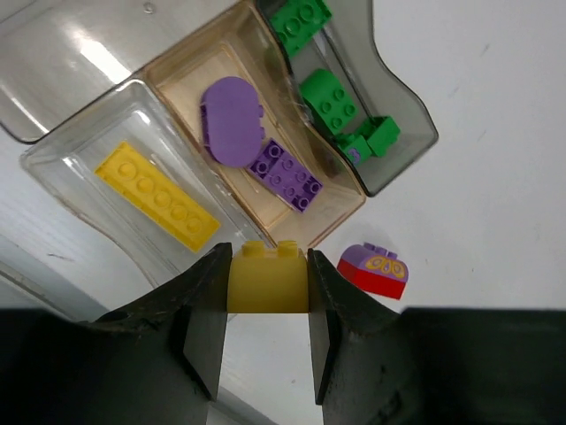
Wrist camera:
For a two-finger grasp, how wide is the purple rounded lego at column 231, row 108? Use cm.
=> 4.1 cm or so.
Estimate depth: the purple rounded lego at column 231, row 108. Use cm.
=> The camera is 24.4 cm from the purple rounded lego at column 231, row 108.
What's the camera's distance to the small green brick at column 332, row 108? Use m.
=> 0.286 m.
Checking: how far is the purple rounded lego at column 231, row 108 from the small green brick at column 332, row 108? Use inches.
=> I get 3.5 in.
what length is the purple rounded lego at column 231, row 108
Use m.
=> It's 0.062 m long.
